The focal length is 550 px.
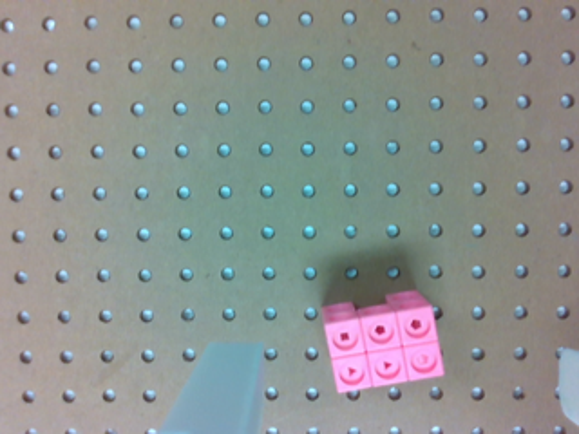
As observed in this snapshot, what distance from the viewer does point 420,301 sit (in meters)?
0.311

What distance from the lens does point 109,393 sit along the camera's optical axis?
1.137 feet

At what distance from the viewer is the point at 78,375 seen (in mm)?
346

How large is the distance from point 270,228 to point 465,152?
12.5cm

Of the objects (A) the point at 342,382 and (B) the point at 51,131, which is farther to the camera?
(B) the point at 51,131

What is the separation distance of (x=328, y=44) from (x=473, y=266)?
15.8cm

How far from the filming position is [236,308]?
0.341m

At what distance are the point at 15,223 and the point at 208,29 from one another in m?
0.165

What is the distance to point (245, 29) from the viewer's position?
1.073 ft

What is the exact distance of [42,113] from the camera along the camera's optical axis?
0.334 m

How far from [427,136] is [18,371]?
289mm

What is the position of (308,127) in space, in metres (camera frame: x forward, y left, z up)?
(0.331, -0.011, 0.053)

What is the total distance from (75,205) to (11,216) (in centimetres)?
3.9

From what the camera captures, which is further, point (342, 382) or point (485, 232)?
point (485, 232)

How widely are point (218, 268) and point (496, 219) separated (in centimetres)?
17.0

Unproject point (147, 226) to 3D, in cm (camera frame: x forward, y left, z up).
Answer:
(33.8, 8.7, -0.7)

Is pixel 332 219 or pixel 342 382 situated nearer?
pixel 342 382

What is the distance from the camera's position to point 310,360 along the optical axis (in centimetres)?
34.2

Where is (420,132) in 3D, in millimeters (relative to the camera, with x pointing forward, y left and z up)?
(330, -77, 49)

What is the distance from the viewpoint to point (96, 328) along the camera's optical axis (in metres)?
0.343

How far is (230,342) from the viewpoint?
34.4 centimetres
